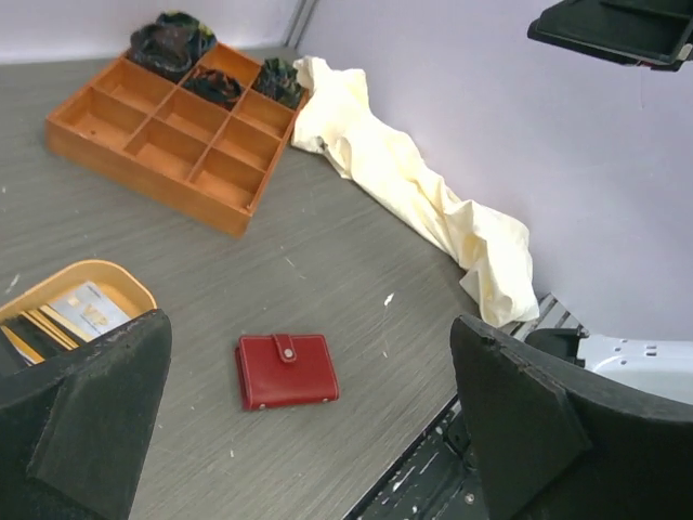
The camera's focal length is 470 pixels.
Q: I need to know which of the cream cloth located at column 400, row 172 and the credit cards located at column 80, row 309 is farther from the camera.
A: My answer is the cream cloth.
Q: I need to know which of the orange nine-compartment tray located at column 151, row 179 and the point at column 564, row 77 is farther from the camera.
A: My answer is the point at column 564, row 77.
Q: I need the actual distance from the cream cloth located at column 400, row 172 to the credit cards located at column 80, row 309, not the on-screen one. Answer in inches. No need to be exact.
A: About 21 inches, straight-line.
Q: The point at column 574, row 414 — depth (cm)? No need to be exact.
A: About 8 centimeters from the camera.
